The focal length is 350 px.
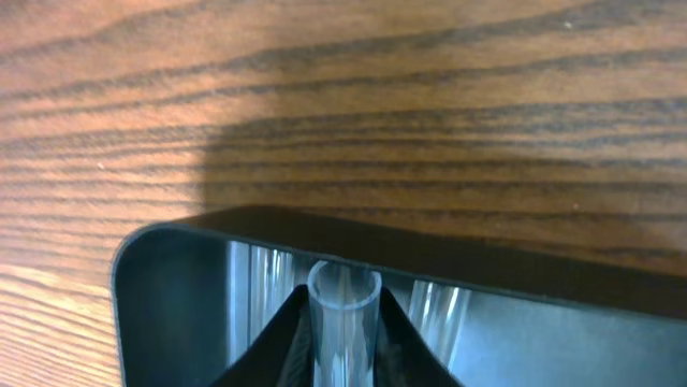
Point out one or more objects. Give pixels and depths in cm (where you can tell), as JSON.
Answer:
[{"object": "tube", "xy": [344, 335]}, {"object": "tray", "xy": [161, 289], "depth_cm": 11.0}]

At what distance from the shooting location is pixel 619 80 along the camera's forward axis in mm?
96

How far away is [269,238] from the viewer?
0.284 ft

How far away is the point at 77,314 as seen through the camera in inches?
6.42

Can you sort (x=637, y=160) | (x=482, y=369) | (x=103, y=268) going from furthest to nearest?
(x=103, y=268) > (x=482, y=369) > (x=637, y=160)

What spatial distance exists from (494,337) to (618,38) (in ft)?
0.315

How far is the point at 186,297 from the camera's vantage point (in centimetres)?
11.9

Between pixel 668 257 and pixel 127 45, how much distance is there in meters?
0.187

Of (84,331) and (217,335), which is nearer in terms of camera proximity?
(217,335)

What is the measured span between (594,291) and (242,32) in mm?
123

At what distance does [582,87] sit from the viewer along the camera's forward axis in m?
0.098

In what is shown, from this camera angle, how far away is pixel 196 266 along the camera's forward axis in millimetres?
120

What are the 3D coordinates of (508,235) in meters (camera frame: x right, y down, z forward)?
(0.052, 0.012, 0.110)

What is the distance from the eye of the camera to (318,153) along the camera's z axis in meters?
0.119

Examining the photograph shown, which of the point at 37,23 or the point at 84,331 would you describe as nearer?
the point at 37,23

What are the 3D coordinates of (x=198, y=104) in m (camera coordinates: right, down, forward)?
(-0.051, -0.033, 0.124)

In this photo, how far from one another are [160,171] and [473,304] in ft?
0.404

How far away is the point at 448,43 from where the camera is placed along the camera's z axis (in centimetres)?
10.2
